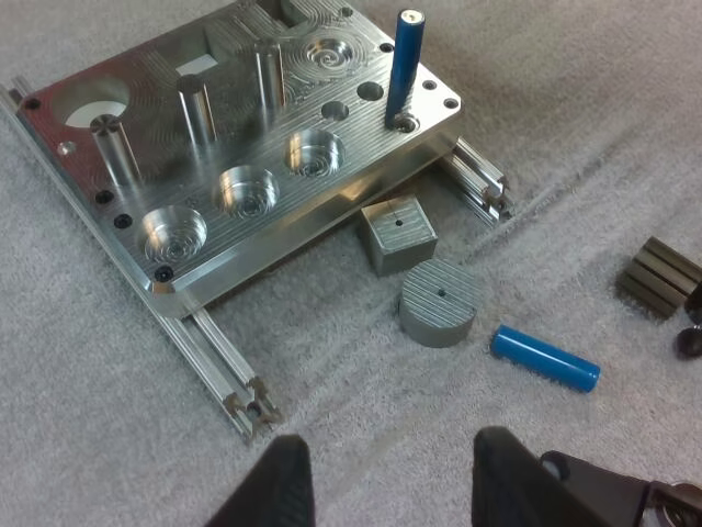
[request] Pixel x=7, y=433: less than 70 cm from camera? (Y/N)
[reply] Y.
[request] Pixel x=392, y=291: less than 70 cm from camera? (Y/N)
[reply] Y.
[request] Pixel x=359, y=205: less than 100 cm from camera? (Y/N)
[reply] Y.
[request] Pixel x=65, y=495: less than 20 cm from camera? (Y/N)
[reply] N.
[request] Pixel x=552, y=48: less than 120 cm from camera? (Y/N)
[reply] Y.
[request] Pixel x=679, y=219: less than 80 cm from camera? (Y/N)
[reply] Y.
